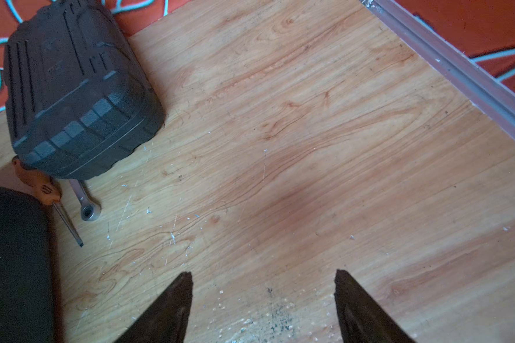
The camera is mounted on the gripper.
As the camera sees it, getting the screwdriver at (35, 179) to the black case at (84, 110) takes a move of 11 centimeters to the right, 6 centimeters up and 5 centimeters back.
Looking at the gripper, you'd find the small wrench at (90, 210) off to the left in this shot.
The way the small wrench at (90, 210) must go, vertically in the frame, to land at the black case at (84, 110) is up.
